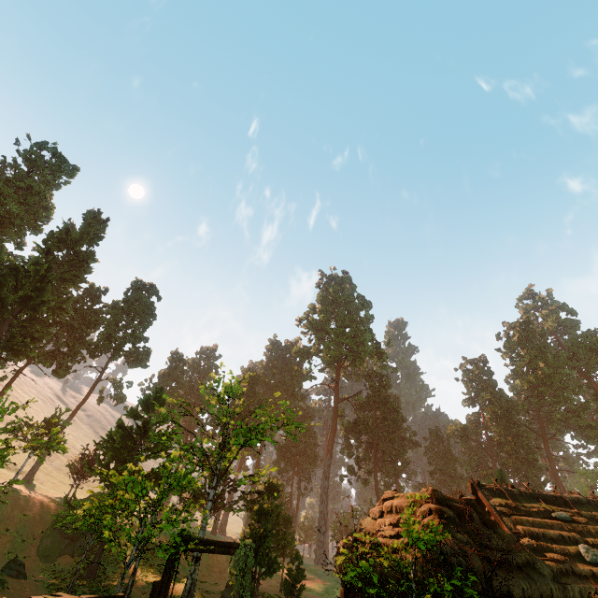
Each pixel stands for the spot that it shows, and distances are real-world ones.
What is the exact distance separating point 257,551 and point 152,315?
137 ft

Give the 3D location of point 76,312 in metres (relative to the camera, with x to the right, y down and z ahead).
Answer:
(-30.39, 1.85, 40.78)

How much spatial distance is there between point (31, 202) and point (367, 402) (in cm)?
5718

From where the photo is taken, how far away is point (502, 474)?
104ft

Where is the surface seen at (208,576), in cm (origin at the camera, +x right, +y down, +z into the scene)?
(-917, 2828, 3042)

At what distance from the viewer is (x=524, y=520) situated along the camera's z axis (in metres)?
16.2

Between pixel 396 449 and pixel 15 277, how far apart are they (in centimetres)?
5671

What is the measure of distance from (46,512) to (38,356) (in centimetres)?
1587

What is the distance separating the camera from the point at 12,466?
38969 mm

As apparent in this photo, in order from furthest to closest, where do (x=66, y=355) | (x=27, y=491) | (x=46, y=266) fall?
(x=66, y=355), (x=46, y=266), (x=27, y=491)

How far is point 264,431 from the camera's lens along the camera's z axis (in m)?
19.1

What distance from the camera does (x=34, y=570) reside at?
21.6 metres

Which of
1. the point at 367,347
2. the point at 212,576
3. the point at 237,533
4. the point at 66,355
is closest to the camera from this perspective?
the point at 212,576

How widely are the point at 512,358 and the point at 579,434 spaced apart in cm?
1537

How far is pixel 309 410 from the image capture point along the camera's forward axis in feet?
204

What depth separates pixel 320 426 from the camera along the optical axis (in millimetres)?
72938

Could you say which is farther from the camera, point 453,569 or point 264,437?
point 264,437

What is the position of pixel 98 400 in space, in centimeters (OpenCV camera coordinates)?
(-2880, 1457, 4297)

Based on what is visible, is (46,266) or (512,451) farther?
(512,451)

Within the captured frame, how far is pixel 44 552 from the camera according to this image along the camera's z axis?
2317cm

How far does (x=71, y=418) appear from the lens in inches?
1563

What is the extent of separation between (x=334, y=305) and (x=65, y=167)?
5315cm

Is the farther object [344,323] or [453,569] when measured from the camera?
[344,323]
